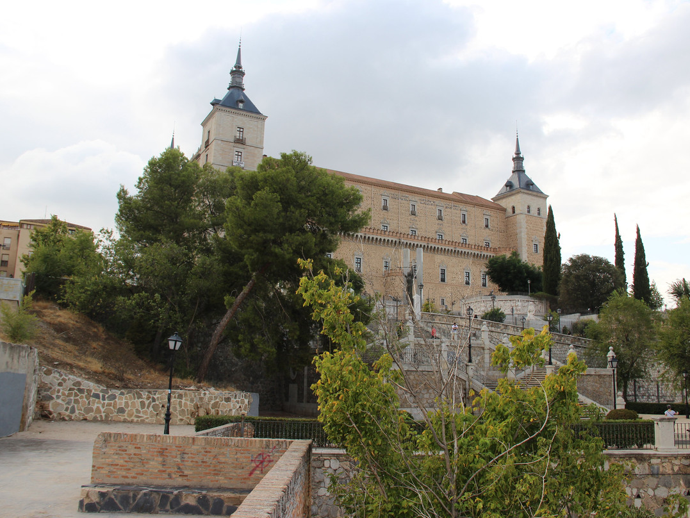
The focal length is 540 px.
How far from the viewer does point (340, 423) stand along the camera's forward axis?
6231 millimetres

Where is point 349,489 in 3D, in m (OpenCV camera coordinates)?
(0.06, 3.07, 7.20)

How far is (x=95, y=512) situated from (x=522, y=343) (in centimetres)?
577

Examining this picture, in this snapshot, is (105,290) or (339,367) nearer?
(339,367)

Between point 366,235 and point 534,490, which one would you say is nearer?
point 534,490

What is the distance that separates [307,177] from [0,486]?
15253mm

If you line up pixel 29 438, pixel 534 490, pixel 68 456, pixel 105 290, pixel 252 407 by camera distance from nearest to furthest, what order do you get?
pixel 534 490, pixel 68 456, pixel 29 438, pixel 252 407, pixel 105 290

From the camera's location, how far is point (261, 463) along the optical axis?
302 inches

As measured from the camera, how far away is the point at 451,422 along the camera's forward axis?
6265mm

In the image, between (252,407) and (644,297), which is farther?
(644,297)

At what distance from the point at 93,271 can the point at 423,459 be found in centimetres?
1793

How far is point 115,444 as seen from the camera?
25.2 feet

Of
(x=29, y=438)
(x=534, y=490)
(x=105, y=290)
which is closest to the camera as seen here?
(x=534, y=490)

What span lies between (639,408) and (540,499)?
72.5 feet

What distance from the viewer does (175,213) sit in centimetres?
2363

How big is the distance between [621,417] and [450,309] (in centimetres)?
3480

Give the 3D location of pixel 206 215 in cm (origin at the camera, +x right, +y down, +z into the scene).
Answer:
(-643, -204, 2510)

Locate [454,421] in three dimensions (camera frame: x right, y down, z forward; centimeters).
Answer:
(123, 182, 607)

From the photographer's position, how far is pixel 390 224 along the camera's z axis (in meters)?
58.5

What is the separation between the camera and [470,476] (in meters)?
5.92

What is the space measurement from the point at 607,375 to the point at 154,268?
1932 centimetres

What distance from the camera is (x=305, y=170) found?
2106 centimetres

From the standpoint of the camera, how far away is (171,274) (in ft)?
67.8
